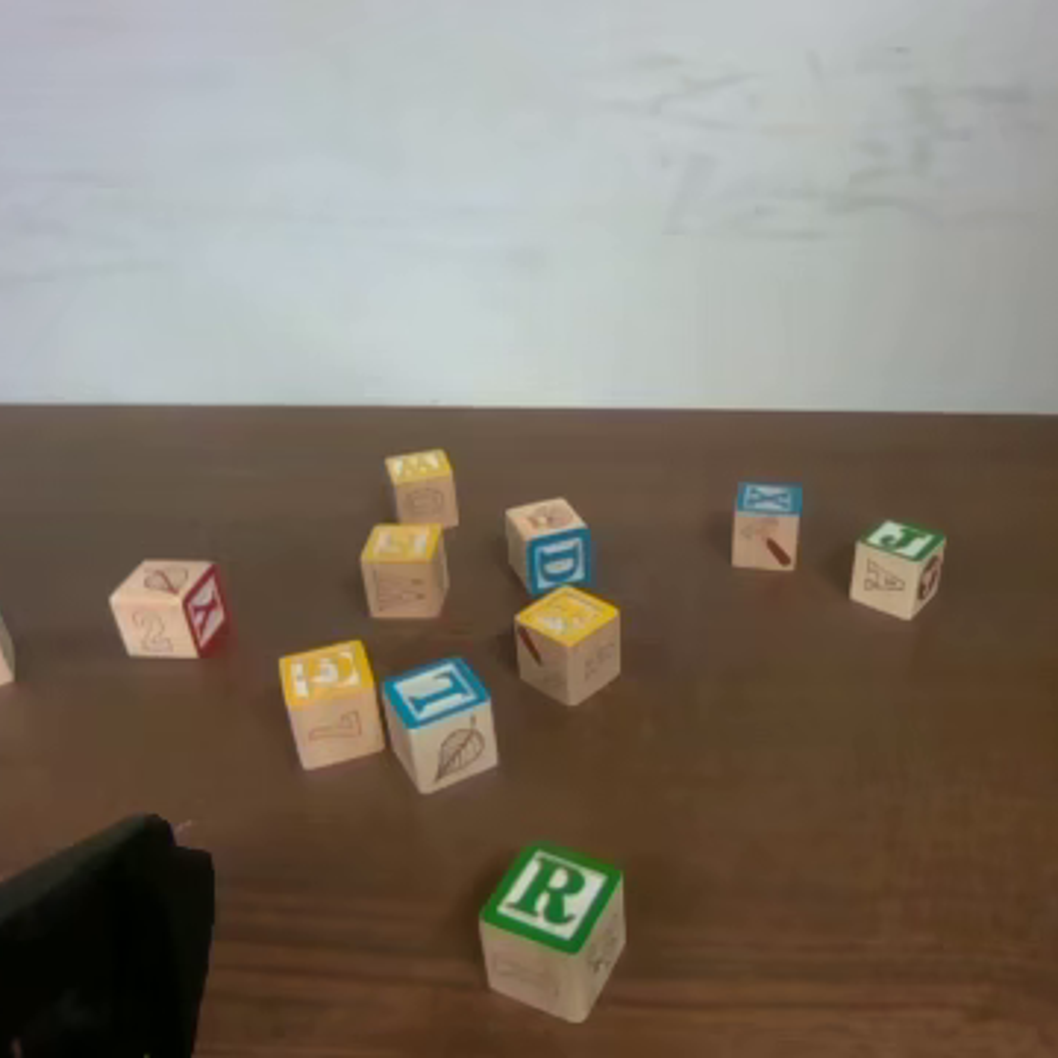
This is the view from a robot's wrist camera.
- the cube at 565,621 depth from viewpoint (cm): 36.9
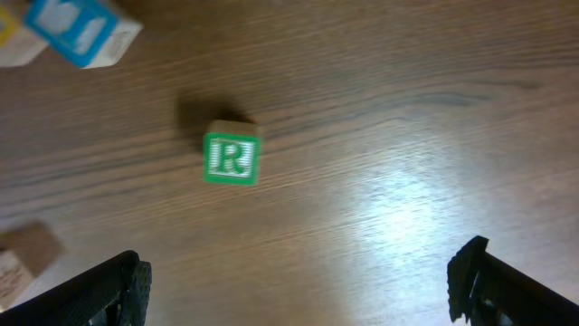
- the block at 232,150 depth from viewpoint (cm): 16.6
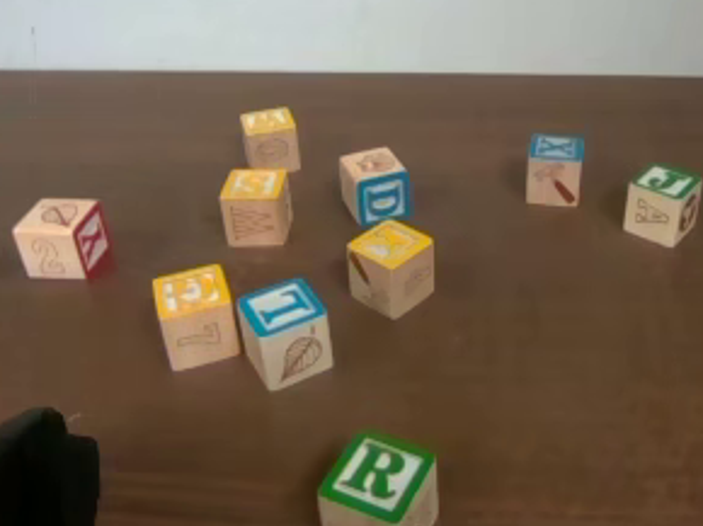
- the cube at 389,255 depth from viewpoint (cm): 36.4
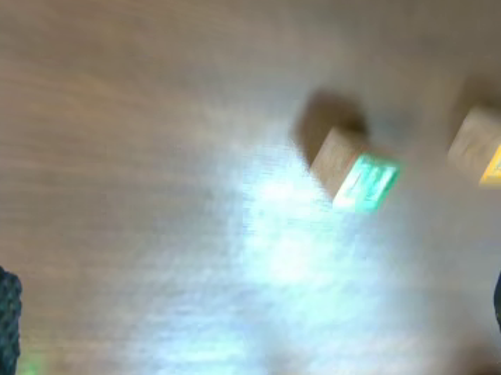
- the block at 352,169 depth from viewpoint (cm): 25.3
